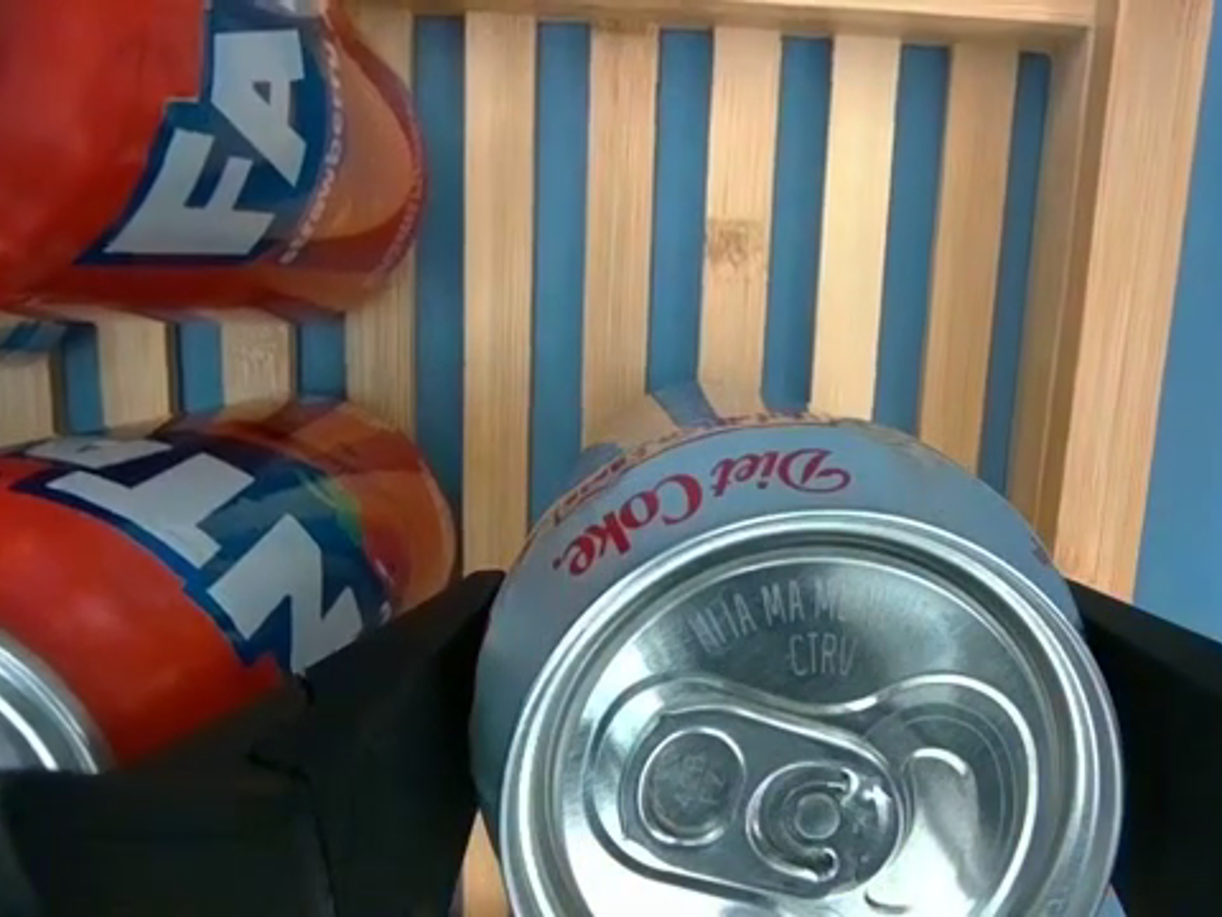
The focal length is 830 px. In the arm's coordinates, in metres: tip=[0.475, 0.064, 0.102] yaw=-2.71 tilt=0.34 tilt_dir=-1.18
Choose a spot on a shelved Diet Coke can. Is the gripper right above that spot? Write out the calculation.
Shelved Diet Coke can: at (798, 729)
Spot straight below the gripper: (765, 609)
Gap right in the picture ~ 0.000 m
Gap up in the picture ~ -0.005 m
Picture right, in the arm's axes = (cos(yaw), sin(yaw)) = (cos(-2.71), sin(-2.71)) = (-0.908, -0.418)
Picture up, in the arm's axes = (-sin(yaw), cos(yaw)) = (0.418, -0.908)
Move = gap right * picture right + gap up * picture up = 0.000 * (-0.908, -0.418) + (-0.005) * (0.418, -0.908) = (-0.002, 0.005) m
Goal = tip + move = (0.475, 0.064) + (-0.002, 0.005) = (0.473, 0.069) m
Length of the move = sqrt((-0.002)**2 + 0.005**2) = 0.005 m
Lined up (within 0.02 m)? 0.005 < 0.02, so yes
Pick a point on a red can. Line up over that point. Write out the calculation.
Red can: at (103, 131)
Spot straight below the gripper: (765, 609)
Gap right in the picture ~ -0.067 m
Gap up in the picture ~ 0.051 m
Picture right, in the arm's axes = (cos(yaw), sin(yaw)) = (cos(-2.71), sin(-2.71)) = (-0.908, -0.418)
Picture up, in the arm's axes = (-sin(yaw), cos(yaw)) = (0.418, -0.908)
Move = gap right * picture right + gap up * picture up = -0.067 * (-0.908, -0.418) + 0.051 * (0.418, -0.908) = (0.082, -0.018) m
Goal = tip + move = (0.475, 0.064) + (0.082, -0.018) = (0.557, 0.046) m
Length of the move = sqrt(0.082**2 + (-0.018)**2) = 0.084 m
Lined up already (within 0.02 m)? 0.084 >= 0.02, so no
